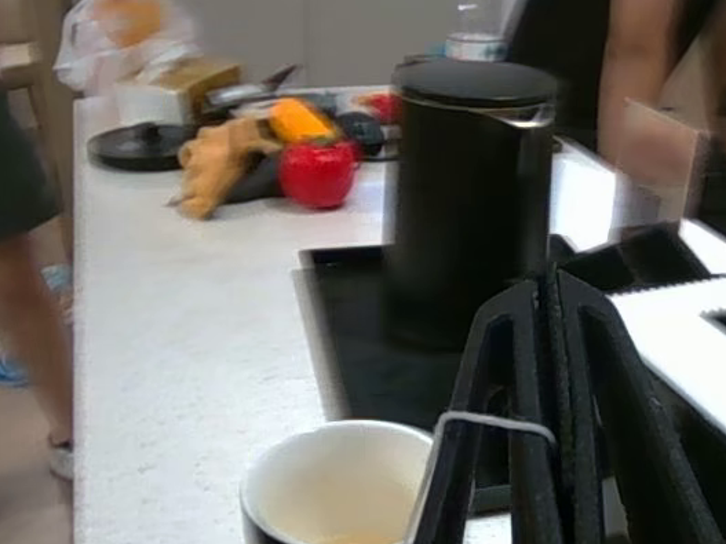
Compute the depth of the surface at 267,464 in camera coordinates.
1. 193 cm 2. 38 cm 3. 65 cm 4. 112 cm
2. 38 cm
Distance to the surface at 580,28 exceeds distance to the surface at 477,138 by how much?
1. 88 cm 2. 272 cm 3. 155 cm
1. 88 cm
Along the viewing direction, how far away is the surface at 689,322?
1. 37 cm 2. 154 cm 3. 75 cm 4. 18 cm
1. 37 cm
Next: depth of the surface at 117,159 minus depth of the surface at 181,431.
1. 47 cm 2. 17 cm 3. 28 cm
1. 47 cm
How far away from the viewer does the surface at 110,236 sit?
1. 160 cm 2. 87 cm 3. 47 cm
2. 87 cm
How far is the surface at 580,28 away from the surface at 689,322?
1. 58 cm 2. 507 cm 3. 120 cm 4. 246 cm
3. 120 cm
